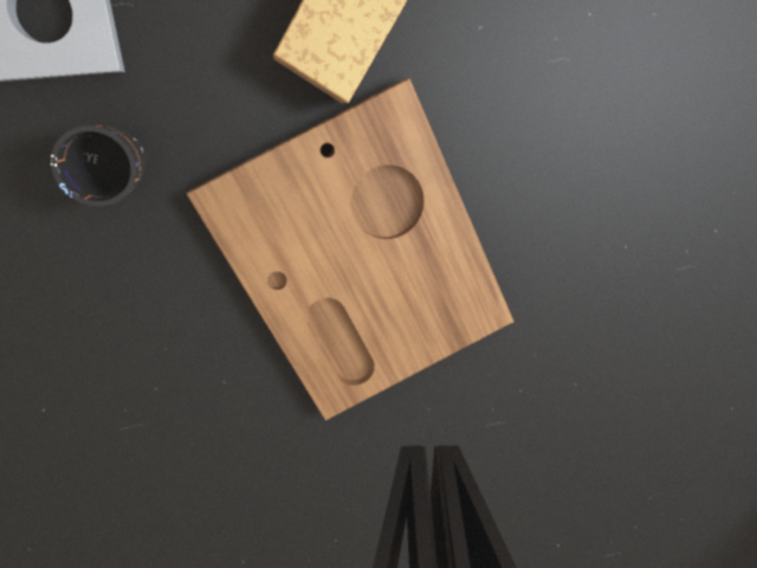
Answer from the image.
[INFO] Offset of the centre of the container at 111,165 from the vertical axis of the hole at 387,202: 15 centimetres
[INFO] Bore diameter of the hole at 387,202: 4 centimetres
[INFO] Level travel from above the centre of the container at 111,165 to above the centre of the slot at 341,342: 16 centimetres
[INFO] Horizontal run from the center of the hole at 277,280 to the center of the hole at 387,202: 8 centimetres
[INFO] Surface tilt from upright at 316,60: 90°
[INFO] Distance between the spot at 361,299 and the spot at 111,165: 15 centimetres
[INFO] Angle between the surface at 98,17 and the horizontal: 0°
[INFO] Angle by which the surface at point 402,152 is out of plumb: 90°
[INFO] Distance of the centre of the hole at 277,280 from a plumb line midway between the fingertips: 4 centimetres
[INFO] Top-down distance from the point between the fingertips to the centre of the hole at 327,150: 4 centimetres
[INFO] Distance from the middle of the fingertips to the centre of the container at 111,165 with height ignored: 11 centimetres
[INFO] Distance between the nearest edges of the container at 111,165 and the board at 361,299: 2 centimetres
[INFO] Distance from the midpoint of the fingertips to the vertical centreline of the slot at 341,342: 7 centimetres
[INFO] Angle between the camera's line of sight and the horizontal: 70°
